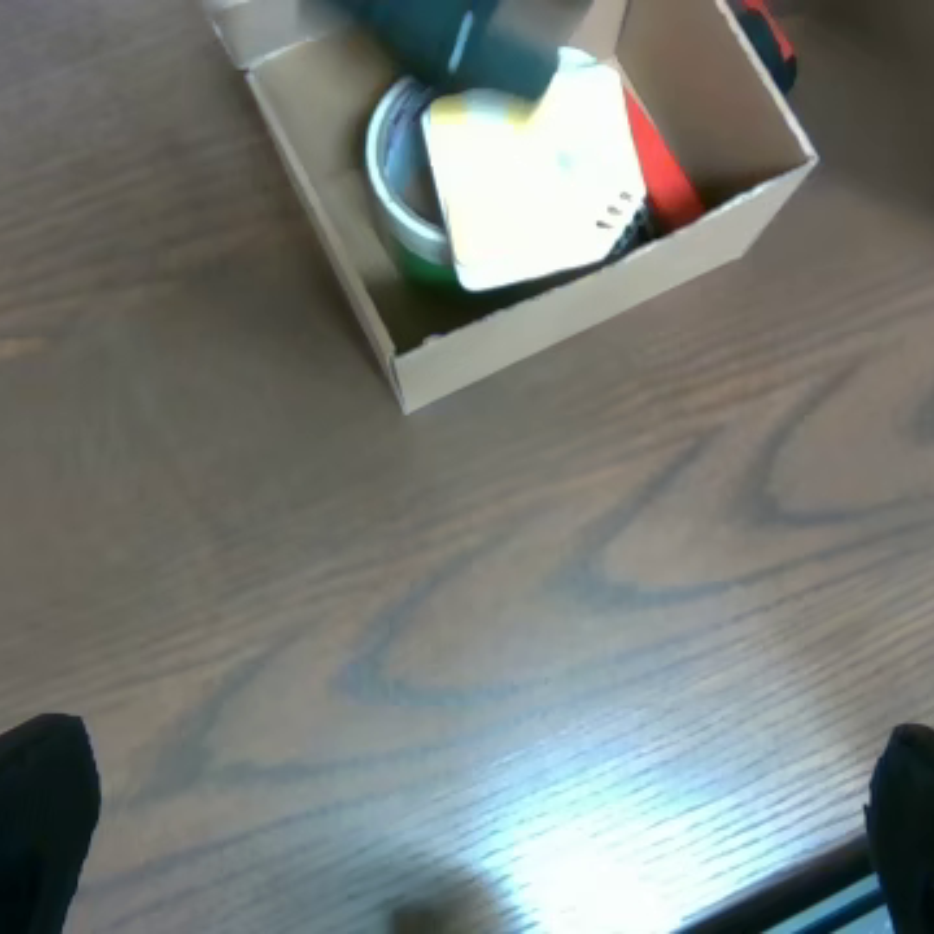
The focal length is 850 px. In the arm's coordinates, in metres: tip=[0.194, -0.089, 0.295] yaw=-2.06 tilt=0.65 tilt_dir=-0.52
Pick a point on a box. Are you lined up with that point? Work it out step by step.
Box: pixel (320, 68)
Spot straight below the gripper: (456, 663)
Offset right in the picture ≈ -0.062 m
Offset up in the picture ≈ 0.248 m
Picture right, in the arm's axes = (cos(yaw), sin(yaw)) = (cos(-2.06), sin(-2.06)) = (-0.470, -0.883)
Picture up, in the arm's axes = (-sin(yaw), cos(yaw)) = (0.883, -0.470)
Move = offset right × picture right + offset up × picture up = -0.062 × (-0.470, -0.883) + 0.248 × (0.883, -0.470) = (0.248, -0.062) m
Target = tip + move = (0.194, -0.089) + (0.248, -0.062) = (0.442, -0.151) m
Distance to move = √(0.248² + (-0.062)²) = 0.256 m
Lined up (within 0.02 m)? 0.256 ≥ 0.02, so no
